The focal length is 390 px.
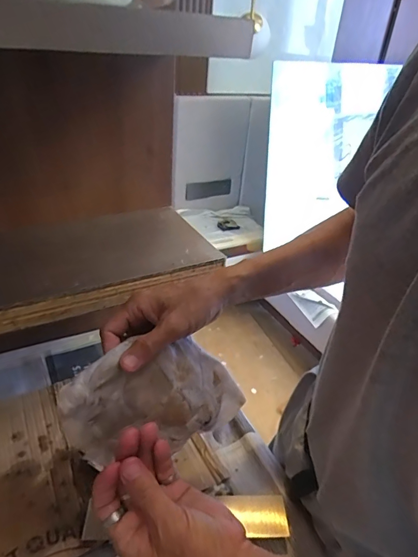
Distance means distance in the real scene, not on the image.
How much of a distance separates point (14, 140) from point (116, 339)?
289 millimetres

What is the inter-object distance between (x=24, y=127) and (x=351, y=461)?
483 millimetres

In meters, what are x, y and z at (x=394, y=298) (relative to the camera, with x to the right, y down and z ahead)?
(0.116, 0.013, 0.240)

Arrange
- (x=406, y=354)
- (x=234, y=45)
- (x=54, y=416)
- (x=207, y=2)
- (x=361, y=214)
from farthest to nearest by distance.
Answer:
1. (x=207, y=2)
2. (x=54, y=416)
3. (x=234, y=45)
4. (x=361, y=214)
5. (x=406, y=354)

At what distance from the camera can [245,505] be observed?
467 millimetres

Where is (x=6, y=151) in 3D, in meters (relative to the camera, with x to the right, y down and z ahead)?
(-0.254, -0.160, 0.483)

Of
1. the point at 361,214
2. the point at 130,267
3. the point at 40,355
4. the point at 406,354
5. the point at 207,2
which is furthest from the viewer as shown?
the point at 207,2

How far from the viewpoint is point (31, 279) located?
1.571ft

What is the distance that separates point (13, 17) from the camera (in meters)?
0.28

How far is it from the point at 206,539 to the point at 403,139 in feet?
1.03

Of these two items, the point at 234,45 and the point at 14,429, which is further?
the point at 14,429

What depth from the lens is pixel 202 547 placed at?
28.3 cm

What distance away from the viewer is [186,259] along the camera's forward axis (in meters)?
0.55

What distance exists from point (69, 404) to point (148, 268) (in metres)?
0.23

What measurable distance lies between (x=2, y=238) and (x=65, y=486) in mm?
362

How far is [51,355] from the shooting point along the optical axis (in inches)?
27.02

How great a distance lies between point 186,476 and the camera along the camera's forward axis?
0.52 meters

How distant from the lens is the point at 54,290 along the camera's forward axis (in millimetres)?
458

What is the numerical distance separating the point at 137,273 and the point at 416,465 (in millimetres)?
372

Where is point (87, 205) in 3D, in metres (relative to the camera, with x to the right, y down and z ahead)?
(-0.201, -0.120, 0.635)

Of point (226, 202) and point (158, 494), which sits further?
point (226, 202)

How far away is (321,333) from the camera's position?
68.42 inches

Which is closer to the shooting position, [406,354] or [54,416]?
[406,354]
